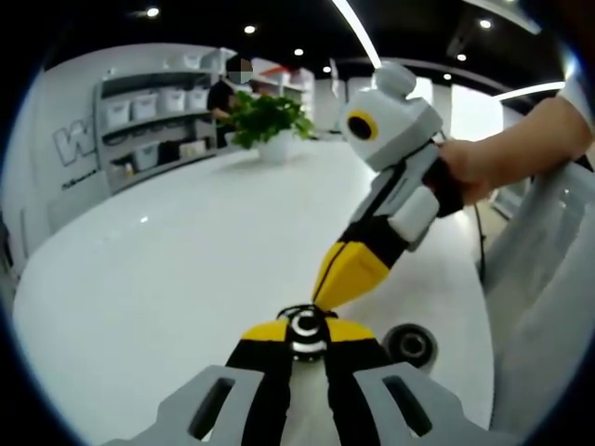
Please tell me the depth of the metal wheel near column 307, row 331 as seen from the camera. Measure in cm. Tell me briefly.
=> Its depth is about 11.5 cm.
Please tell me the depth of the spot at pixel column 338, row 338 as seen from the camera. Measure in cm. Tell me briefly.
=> Its depth is about 8.4 cm.
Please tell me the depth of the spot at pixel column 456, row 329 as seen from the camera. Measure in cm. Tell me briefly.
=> Its depth is about 11.5 cm.
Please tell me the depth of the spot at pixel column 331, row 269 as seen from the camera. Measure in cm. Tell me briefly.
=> Its depth is about 12.0 cm.
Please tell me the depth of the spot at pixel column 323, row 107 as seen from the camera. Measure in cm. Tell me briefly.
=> Its depth is about 432.0 cm.
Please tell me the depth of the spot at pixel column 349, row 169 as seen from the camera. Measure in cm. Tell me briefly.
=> Its depth is about 60.4 cm.
